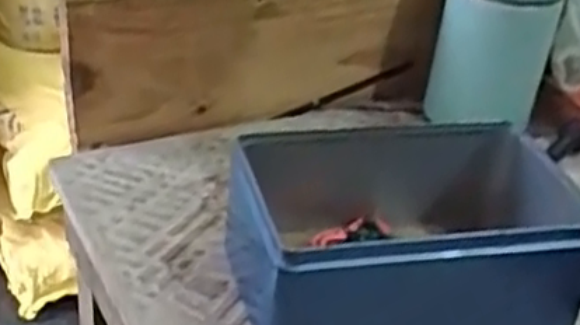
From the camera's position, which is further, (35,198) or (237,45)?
(35,198)

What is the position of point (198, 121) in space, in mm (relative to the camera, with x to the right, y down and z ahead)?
(-55, -25, 560)

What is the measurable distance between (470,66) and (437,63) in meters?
0.024

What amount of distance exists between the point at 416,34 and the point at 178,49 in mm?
158

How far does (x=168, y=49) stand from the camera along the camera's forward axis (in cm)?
52.0

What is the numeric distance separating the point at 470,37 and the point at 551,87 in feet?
0.242

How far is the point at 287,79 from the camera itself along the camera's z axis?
568 mm

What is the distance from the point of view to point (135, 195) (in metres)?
0.491

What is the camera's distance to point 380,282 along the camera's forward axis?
1.219 ft

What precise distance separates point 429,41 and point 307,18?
9.3 cm

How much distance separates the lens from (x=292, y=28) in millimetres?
546

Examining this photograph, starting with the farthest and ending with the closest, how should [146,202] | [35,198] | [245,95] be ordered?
[35,198] → [245,95] → [146,202]

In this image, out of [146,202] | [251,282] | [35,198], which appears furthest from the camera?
[35,198]

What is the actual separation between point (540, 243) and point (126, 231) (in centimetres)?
20.0

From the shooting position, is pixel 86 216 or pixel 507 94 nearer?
pixel 86 216

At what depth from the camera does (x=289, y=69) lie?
56.4 cm

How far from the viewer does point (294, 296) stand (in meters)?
0.372

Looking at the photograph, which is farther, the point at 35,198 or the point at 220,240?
the point at 35,198

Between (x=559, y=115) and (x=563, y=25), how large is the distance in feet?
0.187

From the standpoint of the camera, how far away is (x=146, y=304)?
1.390ft

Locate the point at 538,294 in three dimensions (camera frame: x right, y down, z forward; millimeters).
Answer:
(106, 56, 405)

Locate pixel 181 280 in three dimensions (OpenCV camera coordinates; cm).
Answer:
(-5.1, 5.6, 43.7)

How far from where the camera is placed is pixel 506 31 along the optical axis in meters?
0.545
